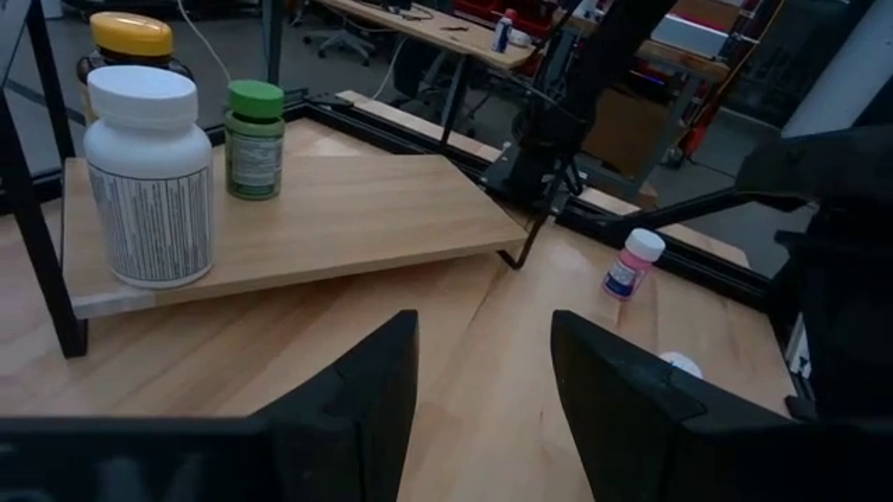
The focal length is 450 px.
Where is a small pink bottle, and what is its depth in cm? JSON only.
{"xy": [639, 253], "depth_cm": 49.3}
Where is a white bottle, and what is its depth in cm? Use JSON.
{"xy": [147, 147], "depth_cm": 24.8}
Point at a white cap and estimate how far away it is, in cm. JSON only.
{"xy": [141, 95], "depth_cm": 23.5}
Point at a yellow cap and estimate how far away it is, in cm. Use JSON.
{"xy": [129, 34], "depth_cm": 29.7}
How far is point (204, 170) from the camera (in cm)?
27.6
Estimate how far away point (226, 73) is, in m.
2.628
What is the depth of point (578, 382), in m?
0.089
